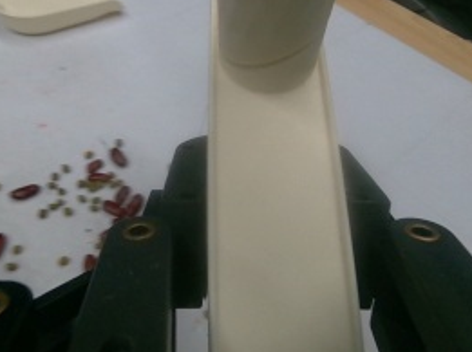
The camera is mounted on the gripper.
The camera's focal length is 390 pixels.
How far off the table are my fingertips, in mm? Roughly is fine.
117
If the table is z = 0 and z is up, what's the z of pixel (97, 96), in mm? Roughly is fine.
0
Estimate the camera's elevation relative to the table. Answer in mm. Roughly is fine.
209
